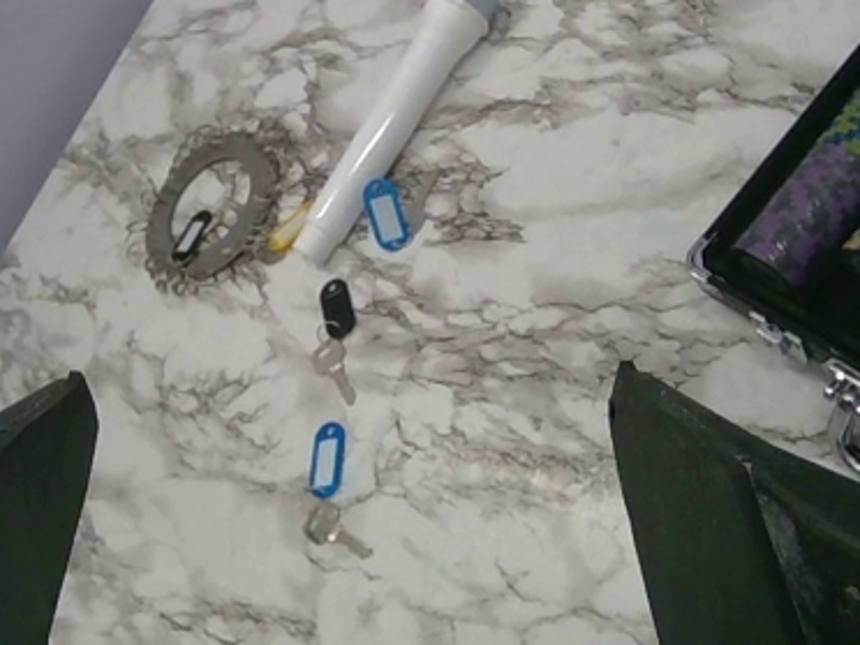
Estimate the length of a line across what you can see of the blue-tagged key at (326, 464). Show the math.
Real size: about 4.7 cm
Opposite edges: (323, 498), (331, 422)
Size in pixels = sqrt((331 - 323)^2 + (498 - 422)^2) = 76 px
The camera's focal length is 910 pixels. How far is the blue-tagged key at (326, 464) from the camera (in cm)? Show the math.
Depth = focal length * real size / size in pixels = 910 * 4.7 / 76 = 56.3 cm
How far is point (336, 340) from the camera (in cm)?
60.6
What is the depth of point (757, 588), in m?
0.092
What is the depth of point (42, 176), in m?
0.937
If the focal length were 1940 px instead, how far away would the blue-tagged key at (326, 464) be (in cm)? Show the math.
Depth = focal length * real size / size in pixels = 1940 * 4.7 / 76 = 120.0 cm
